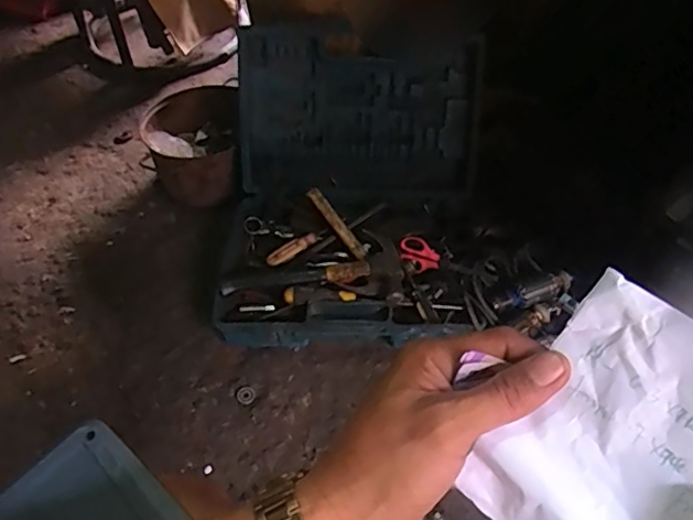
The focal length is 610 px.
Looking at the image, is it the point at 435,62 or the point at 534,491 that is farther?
the point at 435,62

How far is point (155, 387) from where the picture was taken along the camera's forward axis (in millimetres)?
929

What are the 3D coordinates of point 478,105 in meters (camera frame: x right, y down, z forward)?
(0.226, -0.264, 1.040)

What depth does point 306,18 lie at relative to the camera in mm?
993

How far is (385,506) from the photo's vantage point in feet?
0.889

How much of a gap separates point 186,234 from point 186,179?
10.1 cm

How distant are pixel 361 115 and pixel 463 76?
183 mm

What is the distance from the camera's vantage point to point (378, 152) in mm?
1085

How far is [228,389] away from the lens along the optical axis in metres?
0.926

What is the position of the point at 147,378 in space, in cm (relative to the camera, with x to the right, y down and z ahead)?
(-30.2, 17.9, 94.0)

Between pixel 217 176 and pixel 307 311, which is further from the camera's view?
pixel 217 176

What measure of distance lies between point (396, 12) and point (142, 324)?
0.655 metres

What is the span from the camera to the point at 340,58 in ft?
3.375

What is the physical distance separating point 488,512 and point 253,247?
84.7 cm

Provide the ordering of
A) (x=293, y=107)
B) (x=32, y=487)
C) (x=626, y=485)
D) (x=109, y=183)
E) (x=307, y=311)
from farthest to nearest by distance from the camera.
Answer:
(x=109, y=183) → (x=293, y=107) → (x=307, y=311) → (x=32, y=487) → (x=626, y=485)

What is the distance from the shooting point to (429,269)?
0.979 m

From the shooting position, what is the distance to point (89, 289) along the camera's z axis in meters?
1.068

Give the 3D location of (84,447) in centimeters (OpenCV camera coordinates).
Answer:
(-15.9, 11.4, 37.8)

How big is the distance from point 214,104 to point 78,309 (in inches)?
18.47

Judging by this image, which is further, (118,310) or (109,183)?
(109,183)

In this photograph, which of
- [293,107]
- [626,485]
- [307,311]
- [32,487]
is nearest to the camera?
[626,485]

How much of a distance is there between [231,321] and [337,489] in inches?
28.18

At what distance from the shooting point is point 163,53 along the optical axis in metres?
1.468
